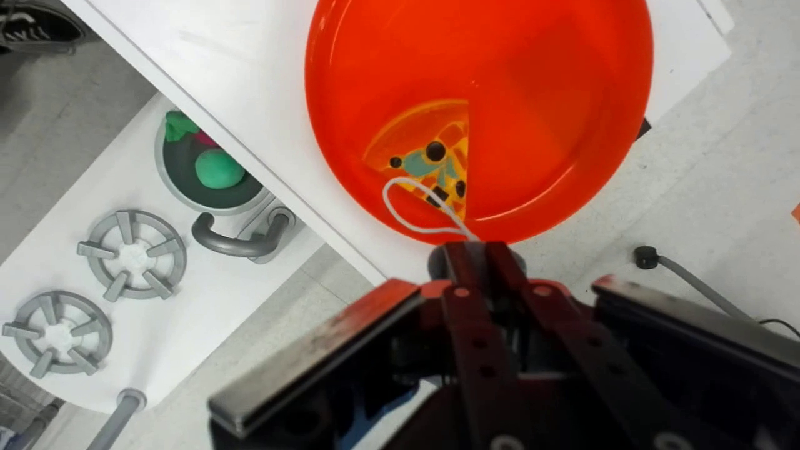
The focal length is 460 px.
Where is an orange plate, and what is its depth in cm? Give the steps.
Location: (537, 63)
Edges: (312, 121), (642, 121)
Apparent span = 642 - 312 = 330 px
Real span ≈ 17.5 cm
Depth = focal length · real span / apparent span = 460 · 17.5 / 330 = 24.4 cm
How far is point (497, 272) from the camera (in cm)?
14.9
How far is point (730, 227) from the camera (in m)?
1.168
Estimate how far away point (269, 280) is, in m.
0.704
